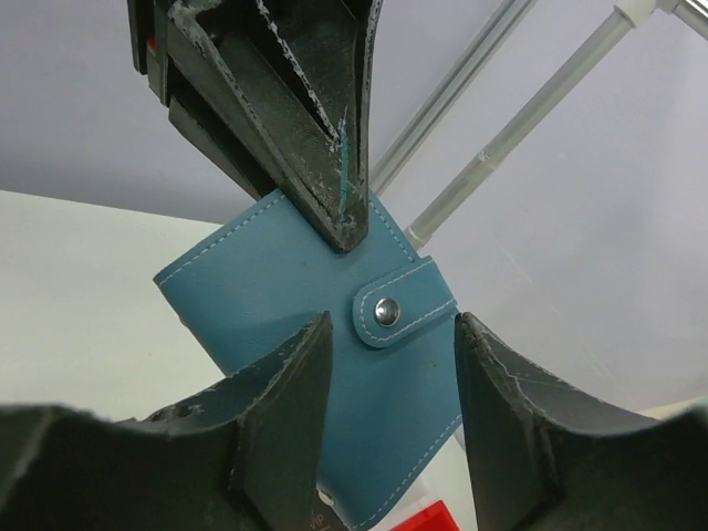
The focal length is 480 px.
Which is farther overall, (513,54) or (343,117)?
(513,54)

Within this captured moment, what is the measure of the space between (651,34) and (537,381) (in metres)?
0.701

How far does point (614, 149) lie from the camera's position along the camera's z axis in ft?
2.029

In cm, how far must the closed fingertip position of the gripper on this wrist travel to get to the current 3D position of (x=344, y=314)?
1.6

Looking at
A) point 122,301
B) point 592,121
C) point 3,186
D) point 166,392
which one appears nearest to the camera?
point 166,392

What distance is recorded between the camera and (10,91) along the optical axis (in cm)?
53.3

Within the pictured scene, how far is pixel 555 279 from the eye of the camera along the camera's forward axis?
661mm

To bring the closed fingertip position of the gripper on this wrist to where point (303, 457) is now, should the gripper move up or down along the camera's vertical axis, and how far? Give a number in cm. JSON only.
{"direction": "down", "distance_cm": 2.1}

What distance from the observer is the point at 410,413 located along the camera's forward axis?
0.159 meters

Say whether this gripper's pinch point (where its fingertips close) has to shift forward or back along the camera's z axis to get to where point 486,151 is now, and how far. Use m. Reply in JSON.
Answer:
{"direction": "forward", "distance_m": 0.279}

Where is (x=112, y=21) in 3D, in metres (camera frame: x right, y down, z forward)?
(-0.252, -0.256, 0.523)

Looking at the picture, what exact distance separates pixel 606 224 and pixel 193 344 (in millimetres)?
547

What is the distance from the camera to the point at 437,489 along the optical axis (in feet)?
2.022

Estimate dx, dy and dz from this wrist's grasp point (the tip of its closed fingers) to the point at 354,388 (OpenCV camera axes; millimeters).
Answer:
(-12, 22, 4)

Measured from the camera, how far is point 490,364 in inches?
3.80

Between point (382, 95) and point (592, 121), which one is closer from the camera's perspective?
point (592, 121)

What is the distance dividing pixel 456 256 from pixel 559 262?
171 millimetres

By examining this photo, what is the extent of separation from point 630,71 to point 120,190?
27.92 inches

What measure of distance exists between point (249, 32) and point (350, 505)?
148 millimetres

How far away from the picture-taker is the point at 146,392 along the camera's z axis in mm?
483

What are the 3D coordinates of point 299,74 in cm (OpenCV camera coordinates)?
(-1.6, -5.9, 14.9)

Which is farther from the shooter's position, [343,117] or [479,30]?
[479,30]

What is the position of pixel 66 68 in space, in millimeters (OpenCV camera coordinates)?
(-305, -212, 539)

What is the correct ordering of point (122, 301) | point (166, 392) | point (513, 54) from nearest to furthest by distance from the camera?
point (166, 392) < point (122, 301) < point (513, 54)

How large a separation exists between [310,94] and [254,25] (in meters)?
0.025

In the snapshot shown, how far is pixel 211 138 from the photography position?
0.554ft

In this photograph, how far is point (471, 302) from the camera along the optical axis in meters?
0.748
